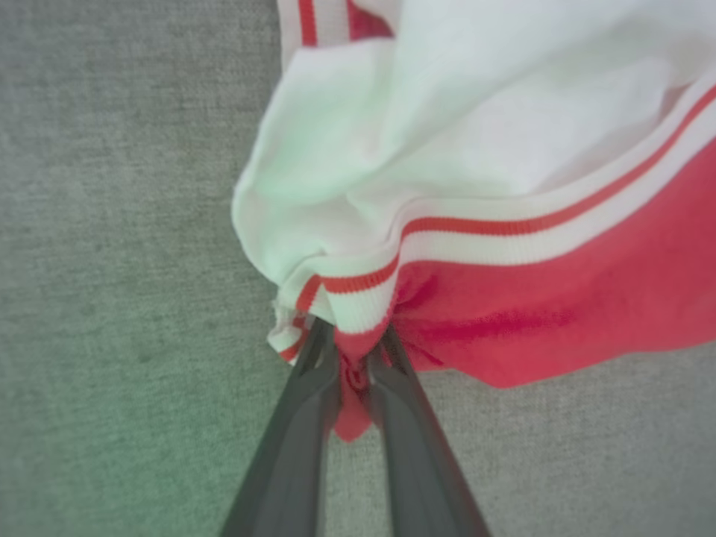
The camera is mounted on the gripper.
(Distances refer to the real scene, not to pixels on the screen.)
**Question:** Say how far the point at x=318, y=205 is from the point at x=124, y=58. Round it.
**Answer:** Between the point at x=318, y=205 and the point at x=124, y=58, the distance is 2 inches.

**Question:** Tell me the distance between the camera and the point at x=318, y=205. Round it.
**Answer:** The camera depth at the point at x=318, y=205 is 3 inches.

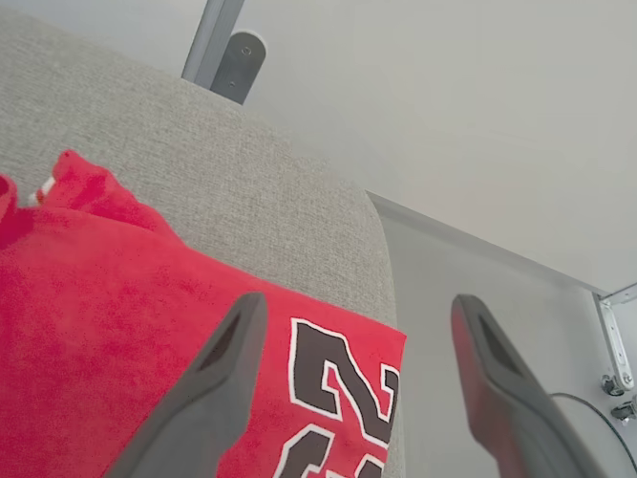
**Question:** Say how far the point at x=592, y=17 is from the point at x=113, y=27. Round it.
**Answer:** Between the point at x=592, y=17 and the point at x=113, y=27, the distance is 18 inches.

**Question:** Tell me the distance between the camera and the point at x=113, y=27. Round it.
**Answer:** The camera depth at the point at x=113, y=27 is 18 inches.

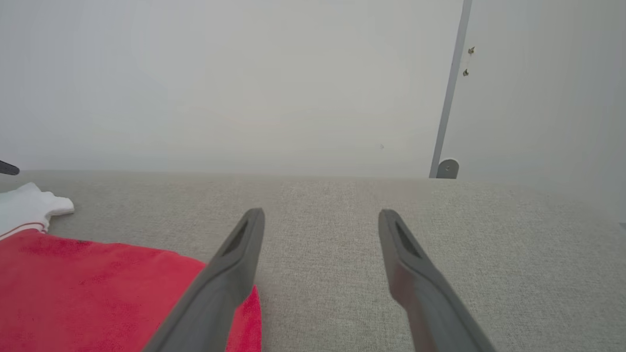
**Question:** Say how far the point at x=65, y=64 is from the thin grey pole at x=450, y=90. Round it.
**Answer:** Between the point at x=65, y=64 and the thin grey pole at x=450, y=90, the distance is 28 inches.

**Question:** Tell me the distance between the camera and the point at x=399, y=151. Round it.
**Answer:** The camera depth at the point at x=399, y=151 is 22 inches.

